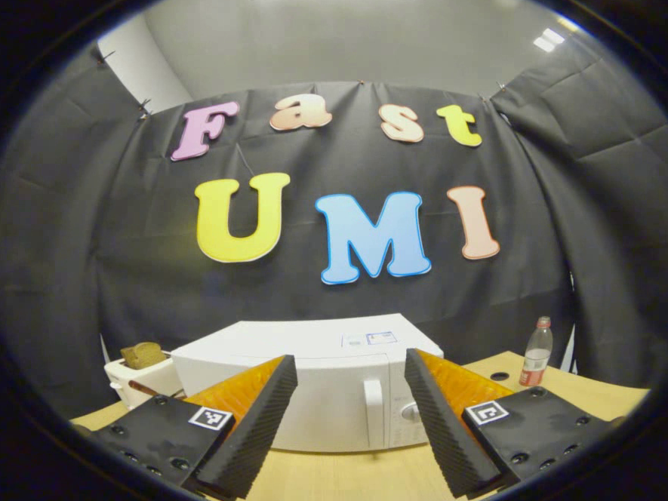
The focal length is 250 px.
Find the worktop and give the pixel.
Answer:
(345, 484)

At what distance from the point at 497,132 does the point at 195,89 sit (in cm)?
304.2

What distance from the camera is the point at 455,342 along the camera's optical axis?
69.0cm

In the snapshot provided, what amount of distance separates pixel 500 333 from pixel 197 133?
1575 mm

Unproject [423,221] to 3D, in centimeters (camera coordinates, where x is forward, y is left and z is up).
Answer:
(79.3, -31.2, 11.5)

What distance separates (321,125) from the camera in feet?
2.83

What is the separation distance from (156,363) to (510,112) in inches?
72.33

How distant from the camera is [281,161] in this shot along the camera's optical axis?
2.697 ft

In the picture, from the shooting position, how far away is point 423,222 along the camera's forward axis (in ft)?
2.60

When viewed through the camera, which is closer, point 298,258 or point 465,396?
point 465,396

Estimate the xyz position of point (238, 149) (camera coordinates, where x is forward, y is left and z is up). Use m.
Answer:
(0.835, 0.388, 0.454)

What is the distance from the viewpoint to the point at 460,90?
1.76m

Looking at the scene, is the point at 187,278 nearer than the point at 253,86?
Yes

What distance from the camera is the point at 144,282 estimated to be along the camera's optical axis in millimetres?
664

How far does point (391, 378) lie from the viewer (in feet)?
0.94

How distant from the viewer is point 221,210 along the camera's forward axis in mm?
753

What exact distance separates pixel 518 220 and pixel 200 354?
113.2cm

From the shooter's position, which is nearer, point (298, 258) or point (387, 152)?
point (298, 258)
